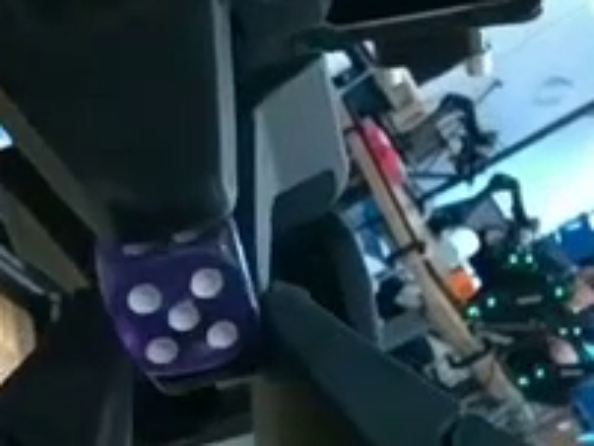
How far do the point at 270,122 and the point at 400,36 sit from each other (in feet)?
0.140

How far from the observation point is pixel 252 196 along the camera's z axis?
134mm

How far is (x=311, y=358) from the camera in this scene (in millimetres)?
88

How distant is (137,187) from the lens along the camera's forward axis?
0.331 feet

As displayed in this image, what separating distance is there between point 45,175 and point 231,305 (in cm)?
2.8

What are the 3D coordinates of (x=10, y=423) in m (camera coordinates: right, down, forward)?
(-0.022, 0.015, 0.071)

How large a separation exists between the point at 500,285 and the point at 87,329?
415.9cm

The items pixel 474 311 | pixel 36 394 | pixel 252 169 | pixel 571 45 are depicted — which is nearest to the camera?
pixel 36 394

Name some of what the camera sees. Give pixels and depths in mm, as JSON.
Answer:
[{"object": "purple die", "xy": [178, 308], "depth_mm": 95}]

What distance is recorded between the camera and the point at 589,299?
4.312 meters

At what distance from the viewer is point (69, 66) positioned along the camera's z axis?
0.383ft

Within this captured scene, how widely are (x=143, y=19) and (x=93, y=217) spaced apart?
0.033 m

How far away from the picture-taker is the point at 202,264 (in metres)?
0.095

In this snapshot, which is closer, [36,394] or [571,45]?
[36,394]

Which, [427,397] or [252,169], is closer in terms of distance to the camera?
[427,397]

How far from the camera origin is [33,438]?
0.228ft

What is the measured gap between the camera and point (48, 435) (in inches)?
2.77

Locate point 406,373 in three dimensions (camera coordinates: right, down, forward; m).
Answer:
(0.009, 0.013, 0.087)
